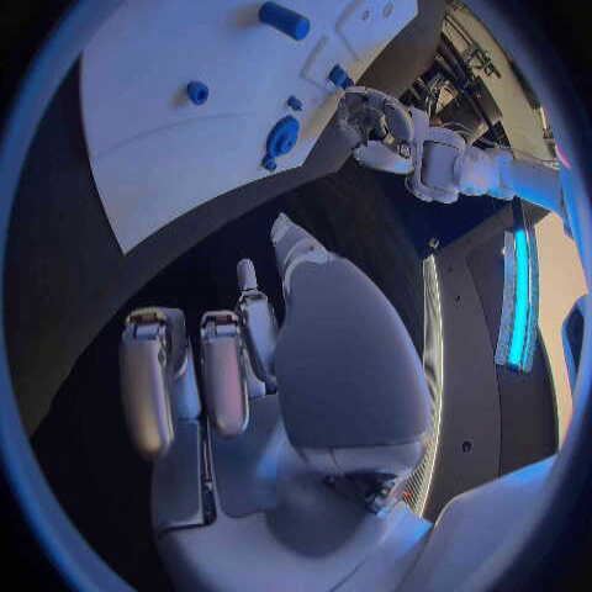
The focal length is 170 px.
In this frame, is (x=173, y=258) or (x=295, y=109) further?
(x=173, y=258)

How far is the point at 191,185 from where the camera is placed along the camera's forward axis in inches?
6.40

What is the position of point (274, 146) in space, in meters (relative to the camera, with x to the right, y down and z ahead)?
(-0.025, -0.178, 0.209)

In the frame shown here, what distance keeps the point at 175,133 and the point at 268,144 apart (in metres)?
0.14

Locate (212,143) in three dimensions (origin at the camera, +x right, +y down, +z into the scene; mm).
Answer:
(-85, -132, 141)

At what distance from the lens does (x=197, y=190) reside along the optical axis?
7.00 inches

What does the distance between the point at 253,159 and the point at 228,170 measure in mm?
46

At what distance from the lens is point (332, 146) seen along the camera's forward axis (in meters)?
0.41

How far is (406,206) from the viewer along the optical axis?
1911 mm

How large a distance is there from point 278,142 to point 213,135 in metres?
0.11

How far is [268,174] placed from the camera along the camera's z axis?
286 mm

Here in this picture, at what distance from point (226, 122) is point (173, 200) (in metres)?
0.09

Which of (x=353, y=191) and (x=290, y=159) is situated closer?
(x=290, y=159)

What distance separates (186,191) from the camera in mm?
163

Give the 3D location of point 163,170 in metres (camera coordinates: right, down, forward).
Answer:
(-0.123, -0.096, 0.115)

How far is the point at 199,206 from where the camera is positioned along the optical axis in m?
0.21

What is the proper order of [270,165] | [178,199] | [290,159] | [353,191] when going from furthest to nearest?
1. [353,191]
2. [290,159]
3. [270,165]
4. [178,199]

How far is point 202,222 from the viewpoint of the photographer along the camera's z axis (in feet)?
0.82

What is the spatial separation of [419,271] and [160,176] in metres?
2.55

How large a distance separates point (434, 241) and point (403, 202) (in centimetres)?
69.2

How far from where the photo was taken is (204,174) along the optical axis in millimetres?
165

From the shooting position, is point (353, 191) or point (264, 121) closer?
point (264, 121)

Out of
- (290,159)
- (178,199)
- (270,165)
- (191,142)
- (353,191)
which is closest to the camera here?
(191,142)
